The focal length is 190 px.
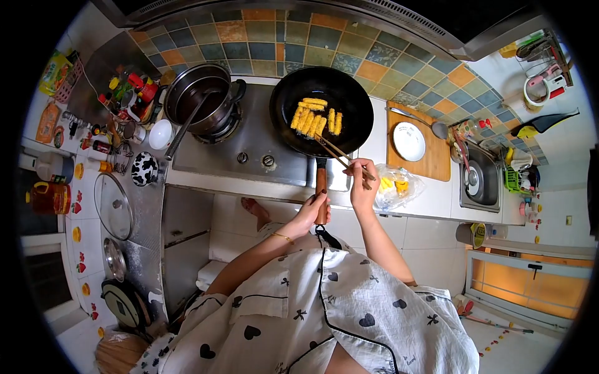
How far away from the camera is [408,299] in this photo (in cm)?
23.6

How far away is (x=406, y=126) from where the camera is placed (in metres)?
0.709

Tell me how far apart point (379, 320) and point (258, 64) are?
2.680 feet

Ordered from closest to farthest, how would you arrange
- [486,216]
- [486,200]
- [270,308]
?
[270,308] < [486,216] < [486,200]

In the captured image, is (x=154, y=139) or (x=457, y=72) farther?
(x=154, y=139)

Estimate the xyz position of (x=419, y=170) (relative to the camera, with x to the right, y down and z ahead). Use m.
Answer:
(0.470, -0.091, 0.719)

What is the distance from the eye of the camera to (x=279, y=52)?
526 millimetres

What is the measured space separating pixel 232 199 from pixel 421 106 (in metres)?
1.596

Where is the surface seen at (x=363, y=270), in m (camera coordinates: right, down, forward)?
(0.100, 0.146, 0.325)

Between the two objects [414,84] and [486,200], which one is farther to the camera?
[486,200]

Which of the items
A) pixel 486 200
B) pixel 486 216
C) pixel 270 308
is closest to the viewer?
pixel 270 308

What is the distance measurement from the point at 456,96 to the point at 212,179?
101.7 centimetres

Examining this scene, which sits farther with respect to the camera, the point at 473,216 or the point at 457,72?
the point at 473,216

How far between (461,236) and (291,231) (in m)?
1.985

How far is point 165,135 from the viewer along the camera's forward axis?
58.8cm

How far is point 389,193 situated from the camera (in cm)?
70.4

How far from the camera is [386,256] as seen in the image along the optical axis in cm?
38.5

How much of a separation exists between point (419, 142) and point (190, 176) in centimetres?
93.5

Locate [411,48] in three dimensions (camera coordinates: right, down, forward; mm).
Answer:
(309, -436, 397)

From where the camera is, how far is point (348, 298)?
24.0cm

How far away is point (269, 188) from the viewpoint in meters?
0.651

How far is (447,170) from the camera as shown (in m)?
0.757

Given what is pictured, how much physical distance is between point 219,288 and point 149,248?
1.638ft
